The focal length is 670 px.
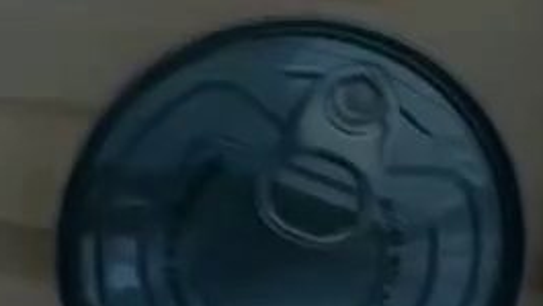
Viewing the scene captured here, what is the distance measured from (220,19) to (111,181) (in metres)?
0.040

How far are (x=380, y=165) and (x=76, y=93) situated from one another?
6.5cm

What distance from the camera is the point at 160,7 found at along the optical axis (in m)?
0.140

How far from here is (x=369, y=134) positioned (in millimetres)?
140

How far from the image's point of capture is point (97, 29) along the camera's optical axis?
0.457ft

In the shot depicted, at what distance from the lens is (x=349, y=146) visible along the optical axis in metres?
0.139

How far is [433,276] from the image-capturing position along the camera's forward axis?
143 millimetres

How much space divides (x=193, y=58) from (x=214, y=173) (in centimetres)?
2.4

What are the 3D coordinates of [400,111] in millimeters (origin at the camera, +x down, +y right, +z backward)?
(-8, 26, -141)

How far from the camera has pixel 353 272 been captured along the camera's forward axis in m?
0.141

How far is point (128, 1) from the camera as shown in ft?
0.456

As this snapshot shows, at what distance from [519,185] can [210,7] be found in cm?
7.6

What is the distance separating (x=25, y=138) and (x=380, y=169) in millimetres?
75

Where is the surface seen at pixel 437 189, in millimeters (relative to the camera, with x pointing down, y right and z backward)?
(8, 34, -142)

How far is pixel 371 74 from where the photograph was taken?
14.0 cm

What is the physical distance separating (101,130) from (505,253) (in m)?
0.091

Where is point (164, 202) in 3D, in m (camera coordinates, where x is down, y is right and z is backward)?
(0.010, -0.023, -0.139)

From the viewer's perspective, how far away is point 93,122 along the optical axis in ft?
0.464
